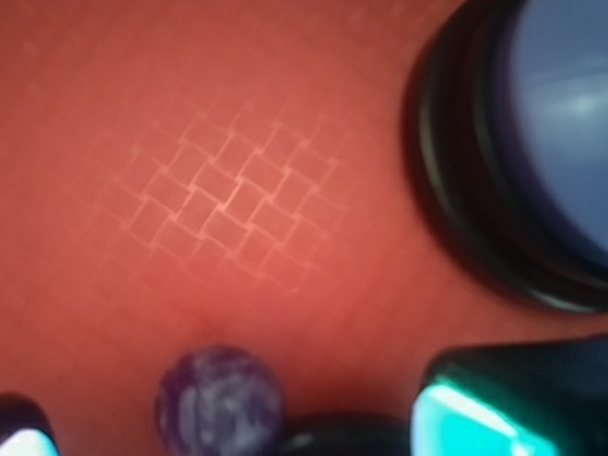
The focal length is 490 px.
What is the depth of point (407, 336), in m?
0.117
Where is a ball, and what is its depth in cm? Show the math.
Location: (218, 403)
Edges: (156, 411), (283, 411)
Apparent size = 283 - 156 = 127 px
Physical size ~ 2.4 cm
Distance = focal length * physical size / apparent size = 490 * 2.4 / 127 = 9.3 cm
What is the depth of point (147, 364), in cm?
11.1
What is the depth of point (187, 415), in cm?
8.9
